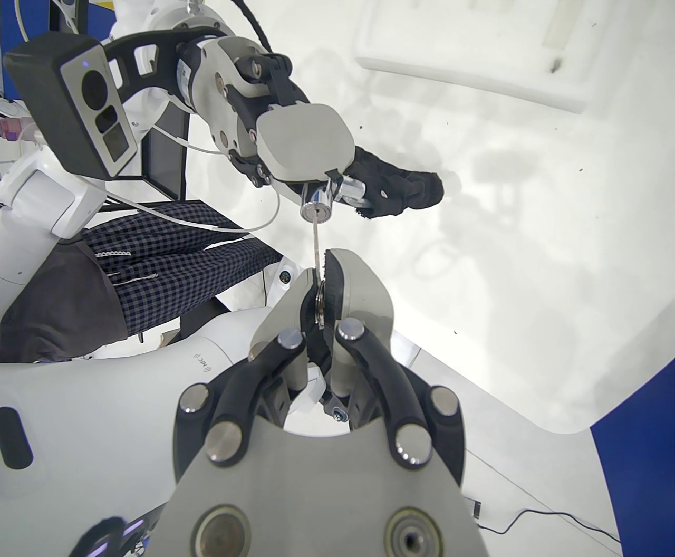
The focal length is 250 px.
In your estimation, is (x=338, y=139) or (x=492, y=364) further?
(x=492, y=364)

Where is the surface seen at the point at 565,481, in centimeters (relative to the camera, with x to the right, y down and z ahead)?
(101.8, 89.0, 93.4)

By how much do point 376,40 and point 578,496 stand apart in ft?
5.685

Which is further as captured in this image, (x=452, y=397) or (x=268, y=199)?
(x=268, y=199)

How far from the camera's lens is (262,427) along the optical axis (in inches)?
2.38

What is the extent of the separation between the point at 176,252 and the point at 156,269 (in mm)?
107

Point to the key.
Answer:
(316,243)

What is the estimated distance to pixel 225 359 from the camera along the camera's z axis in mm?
420

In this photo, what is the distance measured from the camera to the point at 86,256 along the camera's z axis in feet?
2.069

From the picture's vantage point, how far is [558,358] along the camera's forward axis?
0.346 metres

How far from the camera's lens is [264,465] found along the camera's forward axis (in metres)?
0.054

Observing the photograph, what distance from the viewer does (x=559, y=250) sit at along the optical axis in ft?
1.036

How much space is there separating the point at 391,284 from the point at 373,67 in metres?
0.353

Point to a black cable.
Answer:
(254, 22)

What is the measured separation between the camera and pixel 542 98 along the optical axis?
263 millimetres

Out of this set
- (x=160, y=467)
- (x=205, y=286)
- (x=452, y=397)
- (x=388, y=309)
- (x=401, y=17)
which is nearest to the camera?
(x=452, y=397)

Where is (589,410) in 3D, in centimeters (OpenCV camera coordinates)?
(39.5, 20.8, 33.7)

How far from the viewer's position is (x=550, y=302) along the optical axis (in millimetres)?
336

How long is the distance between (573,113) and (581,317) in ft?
0.859
